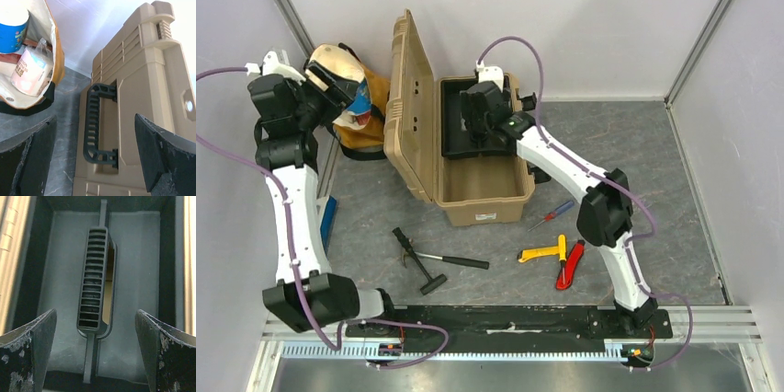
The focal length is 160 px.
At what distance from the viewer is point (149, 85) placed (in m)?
0.23

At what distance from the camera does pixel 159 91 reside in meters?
0.22

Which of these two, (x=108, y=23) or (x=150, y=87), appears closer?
(x=150, y=87)

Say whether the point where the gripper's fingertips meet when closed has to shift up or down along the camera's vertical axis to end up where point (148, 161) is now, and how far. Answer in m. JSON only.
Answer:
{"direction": "down", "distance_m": 0.023}

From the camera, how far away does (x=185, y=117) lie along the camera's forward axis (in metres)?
0.20

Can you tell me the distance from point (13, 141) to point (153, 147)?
82 millimetres

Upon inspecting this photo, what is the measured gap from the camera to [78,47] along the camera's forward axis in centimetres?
58.7

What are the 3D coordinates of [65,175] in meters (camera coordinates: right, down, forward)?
(-0.100, 0.240, 0.491)

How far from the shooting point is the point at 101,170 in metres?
0.29

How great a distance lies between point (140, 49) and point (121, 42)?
7.5cm

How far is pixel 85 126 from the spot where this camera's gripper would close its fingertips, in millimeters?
120

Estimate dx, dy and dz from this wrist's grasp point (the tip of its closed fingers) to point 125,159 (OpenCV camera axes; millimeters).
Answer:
(42, 71, 86)

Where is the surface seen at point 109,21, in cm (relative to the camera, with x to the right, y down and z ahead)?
(3.6, -22.9, 47.9)

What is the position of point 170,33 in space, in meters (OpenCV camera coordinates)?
(0.116, -0.103, 0.253)

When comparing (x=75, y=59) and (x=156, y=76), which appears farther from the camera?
(x=75, y=59)

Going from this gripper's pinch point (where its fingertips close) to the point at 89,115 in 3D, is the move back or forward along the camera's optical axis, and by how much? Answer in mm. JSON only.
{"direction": "forward", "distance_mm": 119}

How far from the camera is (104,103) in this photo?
0.34m

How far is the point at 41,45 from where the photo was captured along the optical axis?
400mm

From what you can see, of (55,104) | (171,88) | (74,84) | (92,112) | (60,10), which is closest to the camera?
(171,88)

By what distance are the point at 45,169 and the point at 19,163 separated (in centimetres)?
4.2

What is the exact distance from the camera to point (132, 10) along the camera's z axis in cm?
44.0

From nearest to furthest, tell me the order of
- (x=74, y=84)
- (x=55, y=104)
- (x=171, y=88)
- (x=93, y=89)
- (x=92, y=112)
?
(x=171, y=88), (x=92, y=112), (x=93, y=89), (x=55, y=104), (x=74, y=84)

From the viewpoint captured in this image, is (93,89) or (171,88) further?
(93,89)

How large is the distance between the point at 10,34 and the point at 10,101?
194 mm

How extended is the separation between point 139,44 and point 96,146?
0.18 m

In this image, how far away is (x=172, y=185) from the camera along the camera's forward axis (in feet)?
0.24

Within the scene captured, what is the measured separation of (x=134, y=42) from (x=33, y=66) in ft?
0.86
